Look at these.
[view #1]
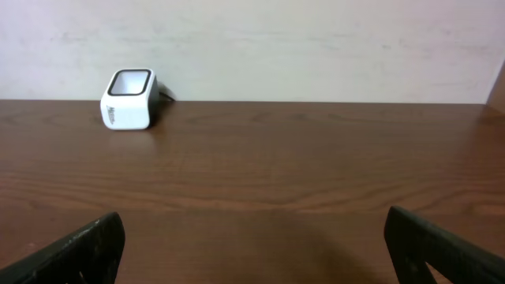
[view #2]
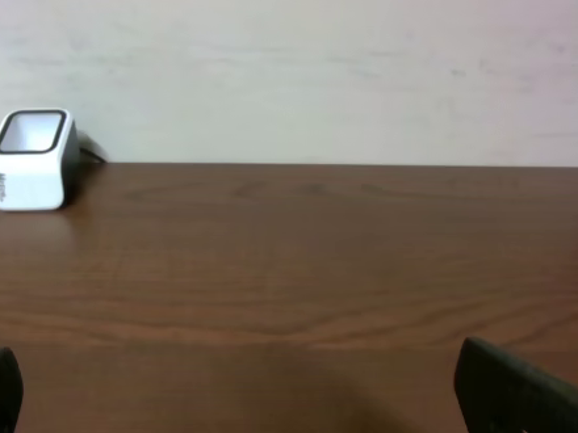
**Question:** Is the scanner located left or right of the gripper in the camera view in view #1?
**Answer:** Left

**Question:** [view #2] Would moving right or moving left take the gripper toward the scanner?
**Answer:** Left

